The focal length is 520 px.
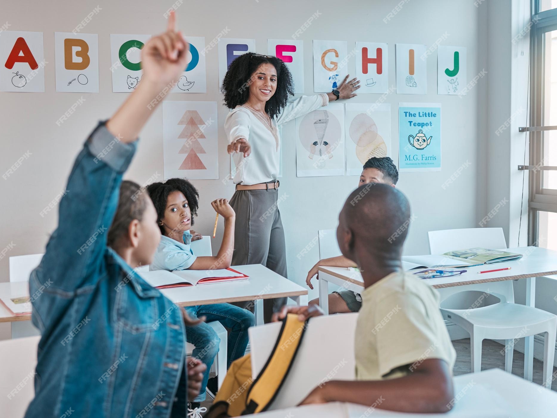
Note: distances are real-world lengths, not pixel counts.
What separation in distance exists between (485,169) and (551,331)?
1.66 m

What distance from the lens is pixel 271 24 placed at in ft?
11.3

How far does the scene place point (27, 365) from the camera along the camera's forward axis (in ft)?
4.55

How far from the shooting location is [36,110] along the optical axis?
3077 mm

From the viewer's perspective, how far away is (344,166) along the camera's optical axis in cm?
368

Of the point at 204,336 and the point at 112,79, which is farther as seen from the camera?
the point at 112,79

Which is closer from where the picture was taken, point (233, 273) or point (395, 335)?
point (395, 335)

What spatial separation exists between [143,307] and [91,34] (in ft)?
8.45

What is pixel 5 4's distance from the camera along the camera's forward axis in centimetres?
299

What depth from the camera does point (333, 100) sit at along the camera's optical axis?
3560 millimetres

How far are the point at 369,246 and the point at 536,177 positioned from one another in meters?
3.10

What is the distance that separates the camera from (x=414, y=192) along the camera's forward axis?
12.7ft

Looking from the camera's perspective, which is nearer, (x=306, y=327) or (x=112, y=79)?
(x=306, y=327)

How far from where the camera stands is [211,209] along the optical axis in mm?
3391

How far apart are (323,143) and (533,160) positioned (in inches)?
59.9

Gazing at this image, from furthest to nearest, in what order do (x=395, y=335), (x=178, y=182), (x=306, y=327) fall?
1. (x=178, y=182)
2. (x=306, y=327)
3. (x=395, y=335)

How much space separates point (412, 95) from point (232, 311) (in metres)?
2.13

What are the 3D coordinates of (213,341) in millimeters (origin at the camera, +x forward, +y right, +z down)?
(2421, -305, 621)

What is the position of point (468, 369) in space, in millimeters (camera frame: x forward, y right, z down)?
(3269, 1192, 1010)

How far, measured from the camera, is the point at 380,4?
370 cm

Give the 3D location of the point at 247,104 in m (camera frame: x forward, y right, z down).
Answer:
(3.24, -0.20, -0.65)

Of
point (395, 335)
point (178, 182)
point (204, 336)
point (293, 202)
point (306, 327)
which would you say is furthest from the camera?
point (293, 202)

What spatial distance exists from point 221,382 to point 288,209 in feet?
4.57
